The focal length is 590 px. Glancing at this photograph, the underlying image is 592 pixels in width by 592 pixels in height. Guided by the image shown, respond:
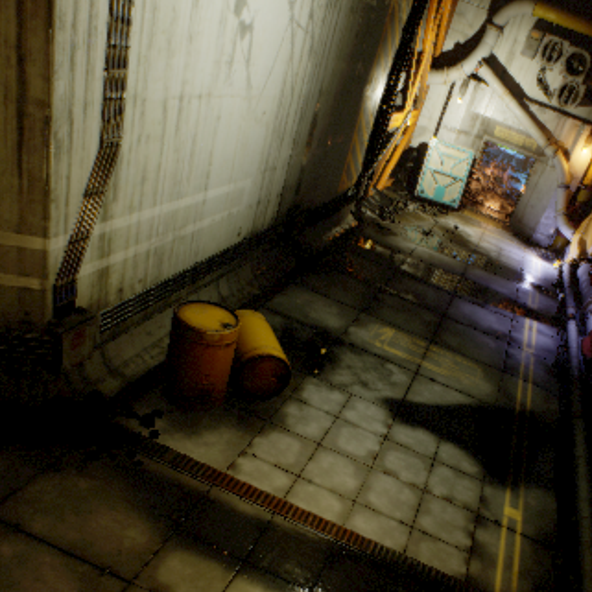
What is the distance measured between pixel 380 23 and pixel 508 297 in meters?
6.86

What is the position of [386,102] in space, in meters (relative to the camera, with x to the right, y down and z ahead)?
(2.58, -5.13, 17.12)

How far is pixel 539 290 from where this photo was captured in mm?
16215

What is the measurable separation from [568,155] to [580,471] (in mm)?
14794

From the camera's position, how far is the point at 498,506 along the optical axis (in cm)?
726

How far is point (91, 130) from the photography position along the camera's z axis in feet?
20.5

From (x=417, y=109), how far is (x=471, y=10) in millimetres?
3290

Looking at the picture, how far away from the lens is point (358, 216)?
56.3ft

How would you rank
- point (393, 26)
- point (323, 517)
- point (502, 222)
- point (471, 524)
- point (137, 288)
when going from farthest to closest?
1. point (502, 222)
2. point (393, 26)
3. point (137, 288)
4. point (471, 524)
5. point (323, 517)

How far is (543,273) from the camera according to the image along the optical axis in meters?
17.8

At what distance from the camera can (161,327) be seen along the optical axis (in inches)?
349

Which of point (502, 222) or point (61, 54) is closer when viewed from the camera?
point (61, 54)

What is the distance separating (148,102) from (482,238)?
14652mm

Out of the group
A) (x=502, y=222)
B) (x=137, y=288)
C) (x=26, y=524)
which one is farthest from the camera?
(x=502, y=222)

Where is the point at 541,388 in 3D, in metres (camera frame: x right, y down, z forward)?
(4.73, 1.77, 10.75)

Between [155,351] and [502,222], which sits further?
[502,222]

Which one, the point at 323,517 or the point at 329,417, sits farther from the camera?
the point at 329,417

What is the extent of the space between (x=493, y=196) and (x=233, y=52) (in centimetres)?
1913

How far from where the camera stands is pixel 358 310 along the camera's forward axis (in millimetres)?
11730

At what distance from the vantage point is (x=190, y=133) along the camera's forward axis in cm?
795

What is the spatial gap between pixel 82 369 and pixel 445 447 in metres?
4.95

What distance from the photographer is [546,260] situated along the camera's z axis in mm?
19314

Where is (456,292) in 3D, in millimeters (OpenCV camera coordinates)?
(3940, -47, 14216)
